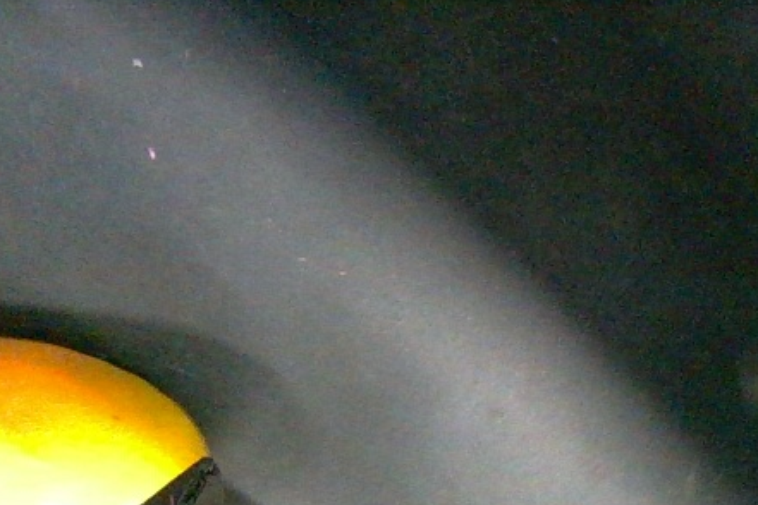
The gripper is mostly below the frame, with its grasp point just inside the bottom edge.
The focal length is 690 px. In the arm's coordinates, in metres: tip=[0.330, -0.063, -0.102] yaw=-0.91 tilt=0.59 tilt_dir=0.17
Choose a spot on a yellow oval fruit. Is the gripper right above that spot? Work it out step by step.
Yellow oval fruit: at (31, 442)
Spot straight below the gripper: (367, 406)
Offset right in the picture ≈ -0.076 m
Offset up in the picture ≈ -0.002 m
Picture right, in the arm's axes = (cos(yaw), sin(yaw)) = (cos(-0.91), sin(-0.91)) = (0.614, -0.790)
Picture up, in the arm's axes = (-sin(yaw), cos(yaw)) = (0.790, 0.614)
Move = offset right × picture right + offset up × picture up = -0.076 × (0.614, -0.790) + (-0.002) × (0.790, 0.614) = (-0.048, 0.059) m
New position = tip + move = (0.330, -0.063) + (-0.048, 0.059) = (0.282, -0.004) m
Length of the move = √((-0.048)² + 0.059²) = 0.076 m
Lined up (within 0.02 m)? 0.076 ≥ 0.02, so no
